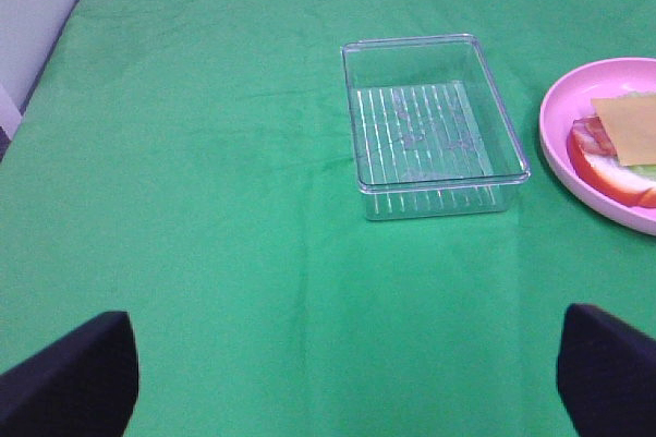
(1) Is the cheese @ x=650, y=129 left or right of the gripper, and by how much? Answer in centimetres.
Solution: right by 26.7 centimetres
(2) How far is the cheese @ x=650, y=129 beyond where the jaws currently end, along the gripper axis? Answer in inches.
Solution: approximately 14.0 inches
